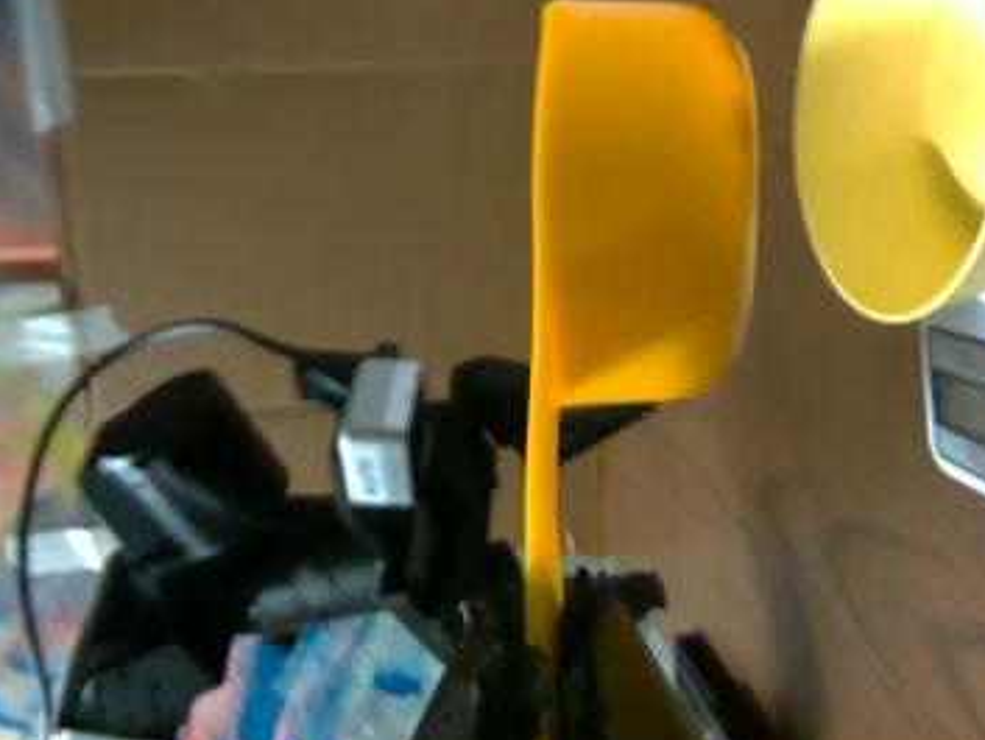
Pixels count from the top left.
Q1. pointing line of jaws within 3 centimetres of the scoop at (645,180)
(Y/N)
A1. N

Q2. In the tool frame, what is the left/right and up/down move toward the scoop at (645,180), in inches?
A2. right 0.6 inches, up 1.7 inches

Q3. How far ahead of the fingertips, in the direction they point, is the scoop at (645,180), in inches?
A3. 1.2 inches

